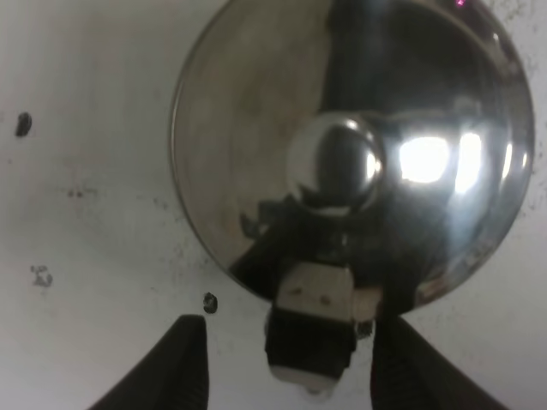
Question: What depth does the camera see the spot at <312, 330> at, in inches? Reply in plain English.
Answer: The range from the camera to the spot at <312, 330> is 4.4 in.

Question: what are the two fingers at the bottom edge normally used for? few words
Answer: grasping and holding objects

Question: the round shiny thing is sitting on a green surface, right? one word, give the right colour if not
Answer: White

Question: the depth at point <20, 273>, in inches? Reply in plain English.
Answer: In camera coordinates, point <20, 273> has a depth of 9.2 in.

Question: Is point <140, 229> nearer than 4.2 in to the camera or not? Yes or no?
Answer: No

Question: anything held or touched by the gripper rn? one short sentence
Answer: No clear grip is visible, but a small dark blocky object sits between the open fingers.

